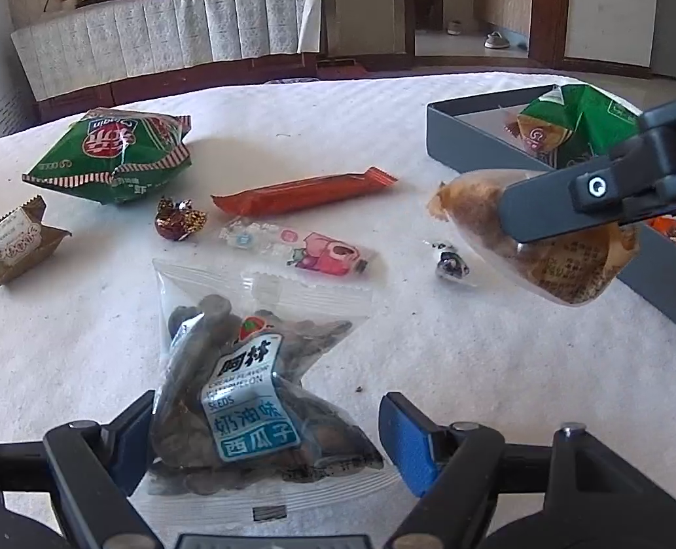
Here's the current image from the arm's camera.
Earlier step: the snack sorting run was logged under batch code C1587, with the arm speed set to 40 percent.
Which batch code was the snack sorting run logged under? The snack sorting run was logged under batch code C1587.
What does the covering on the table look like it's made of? It looks like it's made of white fabric.
I want to know how far the spot at pixel <451, 294> is from the camera. Measure in cm. Around 25 centimeters.
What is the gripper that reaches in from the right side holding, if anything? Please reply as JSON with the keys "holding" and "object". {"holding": true, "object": "brownish snack in a clear wrapper"}
Need to know the nearer one: the orange bar at <302, 191> or the small panda candy at <451, 261>. The small panda candy.
Find the distance between the red-gold foil candy at <177, 219> and the green chips bag at <109, 158>. Measure in cm. Around 7 centimeters.
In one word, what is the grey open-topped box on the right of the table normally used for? Storage
